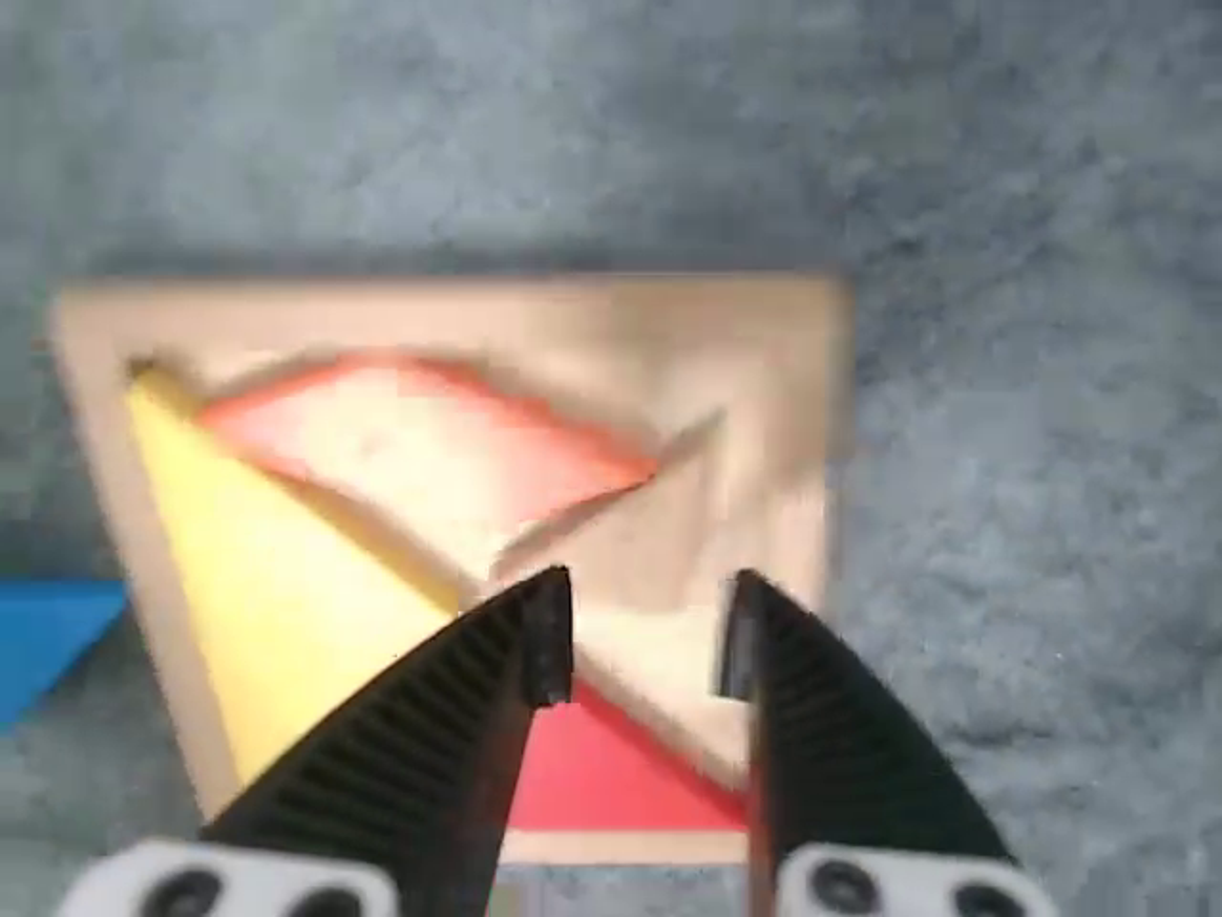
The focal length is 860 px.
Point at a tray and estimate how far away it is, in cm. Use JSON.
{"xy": [783, 402], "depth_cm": 13.7}
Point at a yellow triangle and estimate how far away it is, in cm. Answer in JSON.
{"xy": [289, 575], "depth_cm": 15.0}
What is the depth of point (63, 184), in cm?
13.3
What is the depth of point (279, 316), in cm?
13.2
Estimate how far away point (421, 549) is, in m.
0.154
